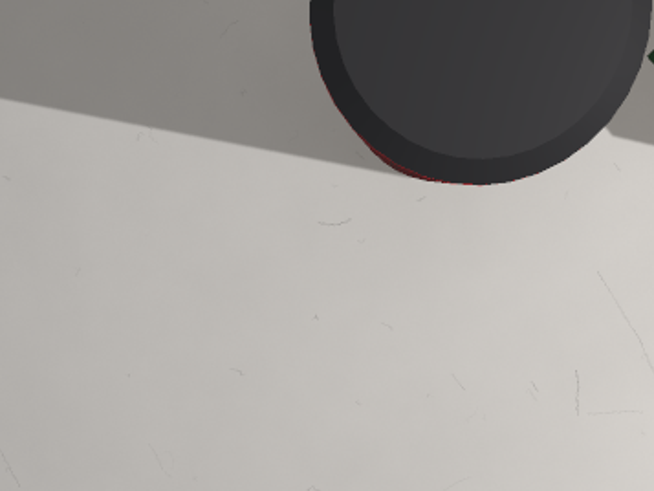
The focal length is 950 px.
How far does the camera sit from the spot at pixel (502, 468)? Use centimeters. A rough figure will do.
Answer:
29 centimeters
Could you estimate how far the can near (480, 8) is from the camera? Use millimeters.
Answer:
146 millimeters
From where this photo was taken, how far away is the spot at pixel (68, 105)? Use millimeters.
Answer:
287 millimeters
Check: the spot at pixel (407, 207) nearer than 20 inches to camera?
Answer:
yep
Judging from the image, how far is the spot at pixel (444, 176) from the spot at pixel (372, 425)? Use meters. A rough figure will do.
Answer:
0.15 meters
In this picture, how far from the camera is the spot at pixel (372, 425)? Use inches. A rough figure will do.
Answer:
11 inches
